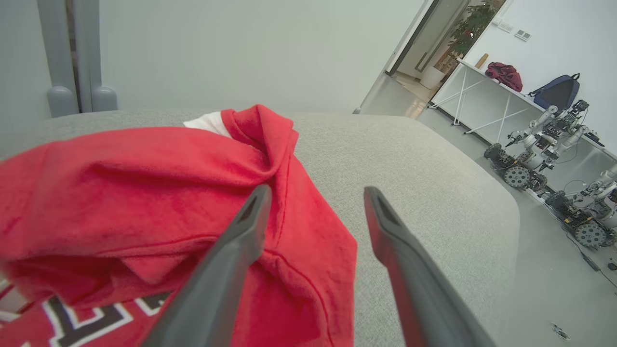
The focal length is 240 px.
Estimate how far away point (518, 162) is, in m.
2.395
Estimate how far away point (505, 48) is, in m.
2.910
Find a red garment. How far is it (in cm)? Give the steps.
Pixel: (500, 71)
Opposite edges: (489, 65), (521, 82)
Span in pixels = √((521 − 489)² + (82 − 65)²) = 36 px
Real span ≈ 42.9 cm
Depth = focal length × real span / span in pixels = 240 × 42.9 / 36 = 286.0 cm
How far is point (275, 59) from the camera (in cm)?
67.6
